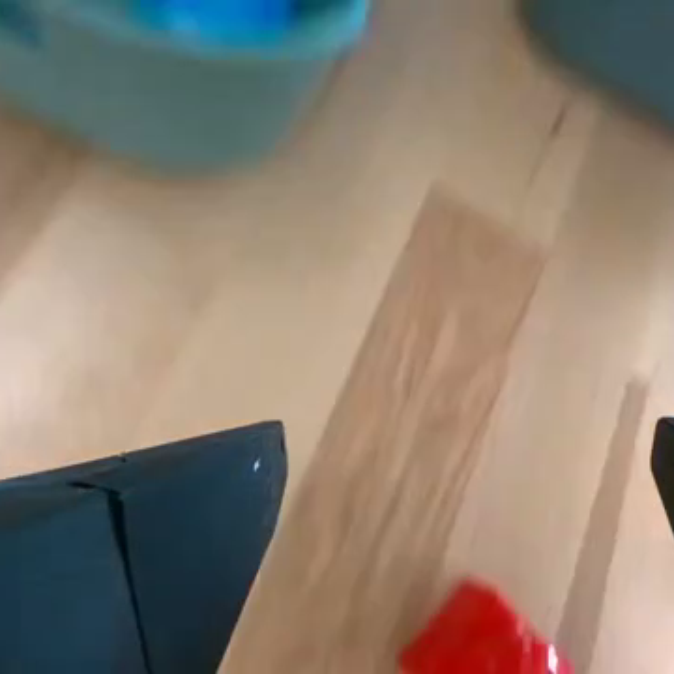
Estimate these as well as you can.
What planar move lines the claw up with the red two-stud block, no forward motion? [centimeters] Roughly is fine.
1 centimeter right; 8 centimeters down
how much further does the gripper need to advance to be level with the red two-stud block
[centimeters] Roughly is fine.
3 centimeters
